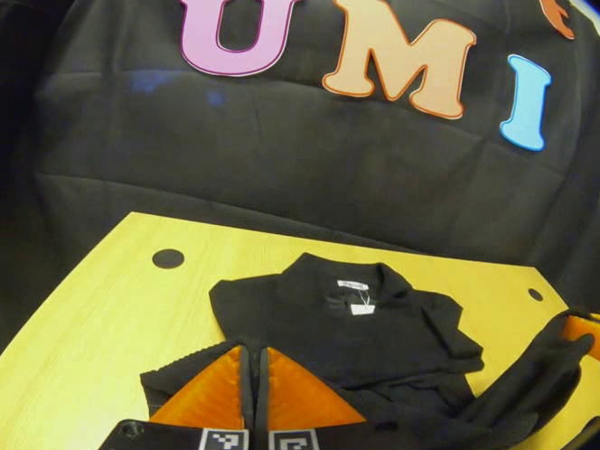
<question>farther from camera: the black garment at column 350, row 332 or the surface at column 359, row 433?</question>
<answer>The black garment at column 350, row 332.</answer>
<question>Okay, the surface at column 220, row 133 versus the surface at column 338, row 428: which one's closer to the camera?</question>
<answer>The surface at column 338, row 428.</answer>
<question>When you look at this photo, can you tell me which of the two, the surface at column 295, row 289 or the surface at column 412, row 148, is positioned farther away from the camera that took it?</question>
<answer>The surface at column 412, row 148.</answer>
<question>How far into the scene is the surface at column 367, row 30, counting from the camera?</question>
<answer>47.6 centimetres.</answer>
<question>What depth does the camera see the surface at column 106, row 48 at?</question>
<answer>49.4 centimetres.</answer>
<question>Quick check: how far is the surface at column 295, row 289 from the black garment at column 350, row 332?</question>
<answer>10.8 centimetres.</answer>
